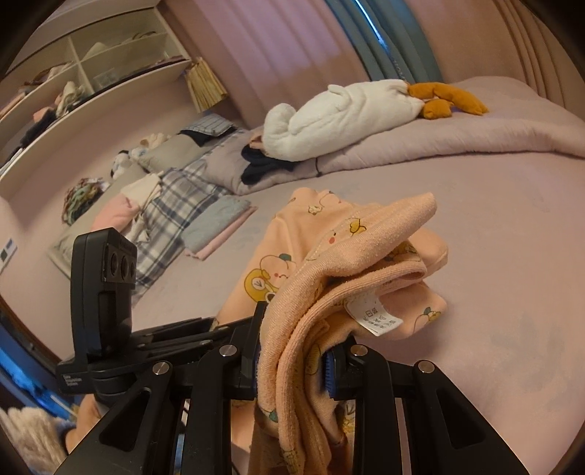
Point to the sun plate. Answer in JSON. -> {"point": null}
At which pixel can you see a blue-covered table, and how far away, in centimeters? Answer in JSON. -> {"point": null, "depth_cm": null}
Locate the small white care label with one point. Answer in JSON. -> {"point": [372, 314]}
Does the gap between the lens and the surface at <453, 95> exceed 100 cm? Answer in JSON. -> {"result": false}
Are the camera and the surface at <270, 346> less than 20 cm apart? Answer in JSON. -> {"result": true}
